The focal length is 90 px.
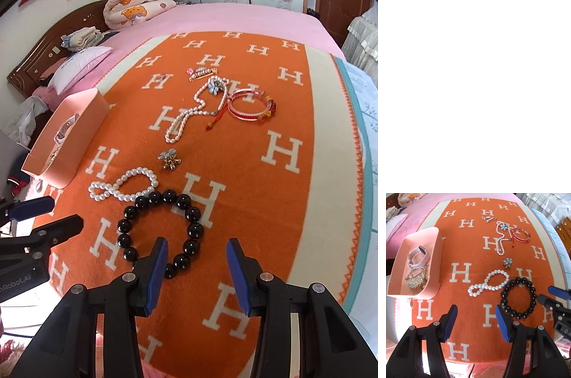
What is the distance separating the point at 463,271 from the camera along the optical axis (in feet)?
0.596

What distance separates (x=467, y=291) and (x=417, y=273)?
13.3 centimetres

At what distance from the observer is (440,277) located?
17.8 cm

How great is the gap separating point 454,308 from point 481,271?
0.103 metres

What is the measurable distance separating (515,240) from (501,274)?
0.121 meters

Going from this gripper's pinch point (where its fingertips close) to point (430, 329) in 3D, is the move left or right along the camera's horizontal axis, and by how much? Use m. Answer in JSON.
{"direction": "left", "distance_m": 0.042}

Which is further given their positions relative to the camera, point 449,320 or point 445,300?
point 445,300

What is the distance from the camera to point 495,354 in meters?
0.140

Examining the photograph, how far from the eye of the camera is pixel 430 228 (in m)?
0.164

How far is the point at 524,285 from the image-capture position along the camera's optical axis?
0.583 ft

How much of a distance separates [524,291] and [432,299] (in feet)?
0.661

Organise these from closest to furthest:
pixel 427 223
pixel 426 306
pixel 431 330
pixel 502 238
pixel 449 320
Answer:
pixel 431 330 < pixel 449 320 < pixel 426 306 < pixel 502 238 < pixel 427 223

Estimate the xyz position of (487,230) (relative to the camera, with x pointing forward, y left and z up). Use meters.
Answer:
(0.215, -0.027, 0.158)

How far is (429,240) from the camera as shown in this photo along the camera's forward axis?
19.2 centimetres

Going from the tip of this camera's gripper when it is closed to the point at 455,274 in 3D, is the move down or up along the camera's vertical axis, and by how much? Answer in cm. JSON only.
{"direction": "up", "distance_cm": 5.4}

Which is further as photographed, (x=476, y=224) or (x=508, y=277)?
(x=476, y=224)

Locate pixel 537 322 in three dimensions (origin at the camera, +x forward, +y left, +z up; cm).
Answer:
(15.7, -13.7, -8.6)

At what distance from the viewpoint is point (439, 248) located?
0.560 ft

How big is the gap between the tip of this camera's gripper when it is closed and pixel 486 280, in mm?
62

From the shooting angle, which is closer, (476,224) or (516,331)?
(516,331)

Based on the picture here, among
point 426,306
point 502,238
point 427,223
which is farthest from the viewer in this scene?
point 427,223

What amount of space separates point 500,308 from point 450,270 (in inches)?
5.18

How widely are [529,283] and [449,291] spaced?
17.1cm

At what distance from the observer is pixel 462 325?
0.156 m

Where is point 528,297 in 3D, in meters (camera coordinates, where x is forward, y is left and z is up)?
(0.171, -0.111, -0.028)

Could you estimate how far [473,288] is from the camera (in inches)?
6.76

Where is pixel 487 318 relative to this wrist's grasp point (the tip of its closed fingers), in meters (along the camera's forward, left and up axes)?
(0.029, -0.021, -0.032)
